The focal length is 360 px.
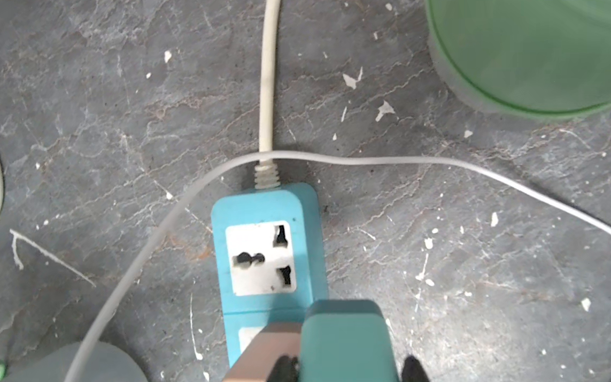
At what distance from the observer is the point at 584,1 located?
6.9 centimetres

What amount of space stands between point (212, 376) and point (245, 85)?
16.5 centimetres

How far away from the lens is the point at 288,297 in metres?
0.18

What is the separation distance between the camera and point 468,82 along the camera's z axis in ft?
0.40

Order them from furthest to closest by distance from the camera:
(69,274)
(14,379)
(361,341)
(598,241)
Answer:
(69,274) → (14,379) → (598,241) → (361,341)

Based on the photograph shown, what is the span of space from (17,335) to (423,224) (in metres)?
0.28

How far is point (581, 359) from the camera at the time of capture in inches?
6.89

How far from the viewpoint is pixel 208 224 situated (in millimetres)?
225

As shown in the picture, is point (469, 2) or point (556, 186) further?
point (556, 186)

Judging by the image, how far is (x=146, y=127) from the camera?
9.05 inches

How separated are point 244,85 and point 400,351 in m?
0.17

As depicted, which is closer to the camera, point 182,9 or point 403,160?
point 403,160

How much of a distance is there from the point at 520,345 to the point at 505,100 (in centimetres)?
13.6

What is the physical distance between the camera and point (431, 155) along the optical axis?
0.606 feet

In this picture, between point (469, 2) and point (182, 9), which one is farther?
point (182, 9)

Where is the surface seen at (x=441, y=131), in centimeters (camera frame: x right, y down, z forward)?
(7.3, -3.0, 18.2)

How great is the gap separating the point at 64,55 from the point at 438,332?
0.27 metres

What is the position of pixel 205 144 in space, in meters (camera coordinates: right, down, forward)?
(-0.057, -0.026, 0.220)

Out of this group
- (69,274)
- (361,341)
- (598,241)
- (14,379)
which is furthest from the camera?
(69,274)

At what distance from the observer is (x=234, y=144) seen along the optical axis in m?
0.22

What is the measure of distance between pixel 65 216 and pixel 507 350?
275 millimetres

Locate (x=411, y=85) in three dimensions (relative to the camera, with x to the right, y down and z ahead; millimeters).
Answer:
(57, -53, 184)

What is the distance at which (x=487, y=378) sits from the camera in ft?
0.62
